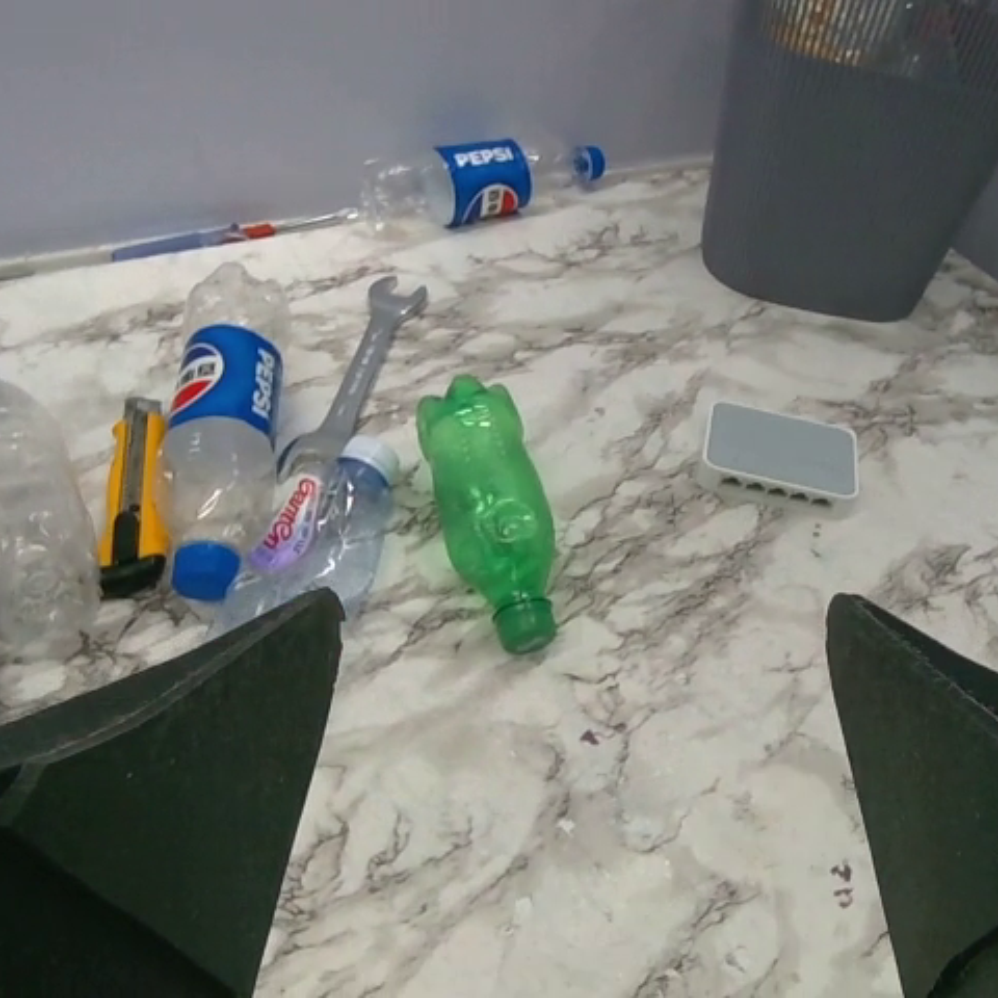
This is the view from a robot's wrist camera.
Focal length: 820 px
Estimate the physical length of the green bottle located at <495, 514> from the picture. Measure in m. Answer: Around 0.163 m, longest side.
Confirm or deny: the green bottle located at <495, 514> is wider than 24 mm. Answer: yep
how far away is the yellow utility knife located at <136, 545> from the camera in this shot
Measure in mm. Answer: I'd estimate 424 mm.
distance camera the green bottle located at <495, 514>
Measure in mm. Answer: The green bottle located at <495, 514> sits about 434 mm away.
